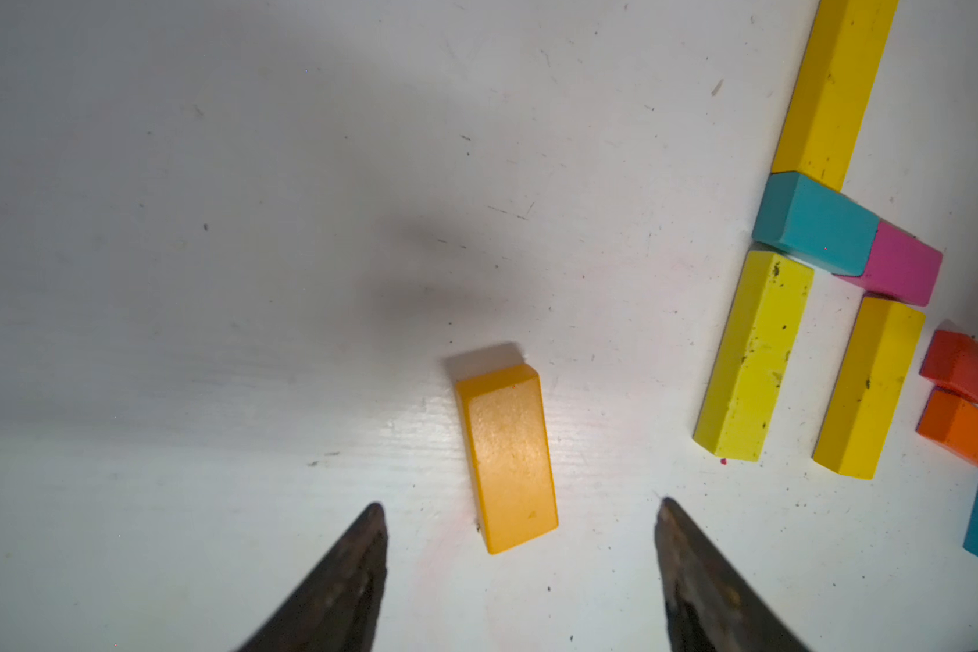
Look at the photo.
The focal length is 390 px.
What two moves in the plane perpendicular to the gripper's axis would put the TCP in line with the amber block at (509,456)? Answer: 0.003 meters to the left, 0.024 meters down
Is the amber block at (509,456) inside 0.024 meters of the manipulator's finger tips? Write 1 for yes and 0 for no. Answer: 0
